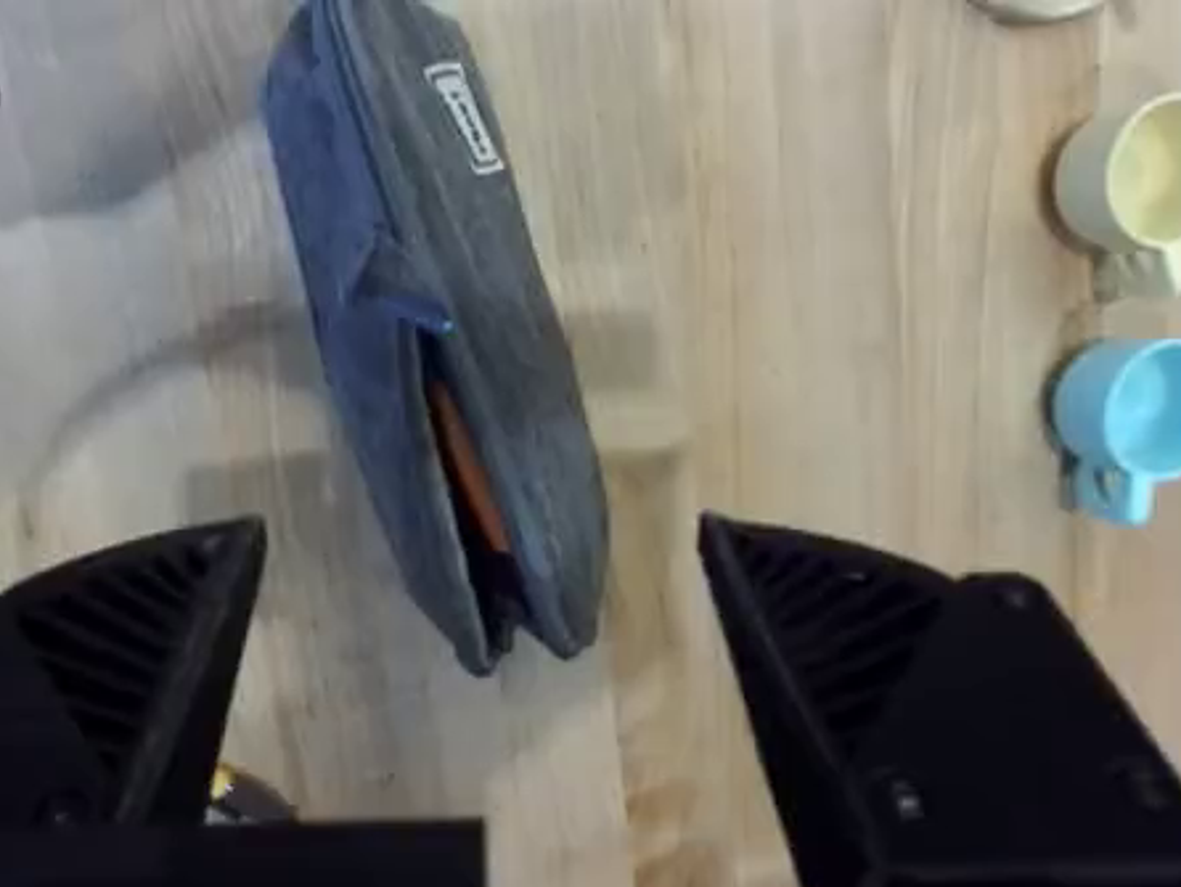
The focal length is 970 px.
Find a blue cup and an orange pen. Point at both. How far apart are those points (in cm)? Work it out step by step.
Blue cup: pixel (1134, 409), depth ≈ 39.4 cm
Orange pen: pixel (464, 469), depth ≈ 29.4 cm
Difference in the image plane ≈ 27.3 cm
Depth difference = 39.4 - 29.4 = 10.0 cm
Total distance = √(difference in the image plane² + depth difference²) = √(27.3² + 10.0²) = 29.1 cm
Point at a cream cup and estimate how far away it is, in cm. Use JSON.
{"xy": [1147, 170], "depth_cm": 38.1}
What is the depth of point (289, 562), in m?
0.376
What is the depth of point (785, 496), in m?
0.401
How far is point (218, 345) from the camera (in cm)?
35.7
